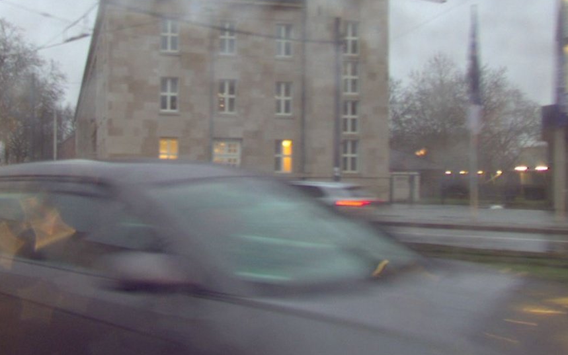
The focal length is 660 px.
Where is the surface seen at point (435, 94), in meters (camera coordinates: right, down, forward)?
(14.98, -8.23, 69.99)

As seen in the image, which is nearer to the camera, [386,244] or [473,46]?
[386,244]

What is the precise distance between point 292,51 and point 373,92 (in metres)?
5.51

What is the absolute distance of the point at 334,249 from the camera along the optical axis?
384 centimetres

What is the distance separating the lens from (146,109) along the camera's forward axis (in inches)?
1507

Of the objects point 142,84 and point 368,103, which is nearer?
point 142,84

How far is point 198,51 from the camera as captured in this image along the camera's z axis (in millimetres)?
39381

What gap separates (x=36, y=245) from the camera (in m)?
3.99

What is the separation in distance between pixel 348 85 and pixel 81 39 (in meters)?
24.8

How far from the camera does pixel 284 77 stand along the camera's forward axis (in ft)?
135

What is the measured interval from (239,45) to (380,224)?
37.9 metres

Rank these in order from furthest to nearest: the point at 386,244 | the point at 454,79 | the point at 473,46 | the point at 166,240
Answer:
the point at 454,79 → the point at 473,46 → the point at 166,240 → the point at 386,244

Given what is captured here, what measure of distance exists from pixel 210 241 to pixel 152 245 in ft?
1.66

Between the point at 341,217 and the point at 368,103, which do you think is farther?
the point at 368,103

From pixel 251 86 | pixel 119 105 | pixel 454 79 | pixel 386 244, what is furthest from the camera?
pixel 454 79

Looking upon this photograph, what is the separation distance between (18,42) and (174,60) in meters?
33.7

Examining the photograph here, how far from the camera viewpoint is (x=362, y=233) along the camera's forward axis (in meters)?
3.69

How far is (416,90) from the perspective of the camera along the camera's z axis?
6754 cm

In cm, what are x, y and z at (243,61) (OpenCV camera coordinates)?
(-255, -690, 4040)

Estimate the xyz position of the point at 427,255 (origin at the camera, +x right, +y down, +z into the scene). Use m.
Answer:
(0.70, 0.38, 3.48)

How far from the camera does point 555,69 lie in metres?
22.0

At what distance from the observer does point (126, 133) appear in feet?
124

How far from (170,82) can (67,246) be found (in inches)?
1410
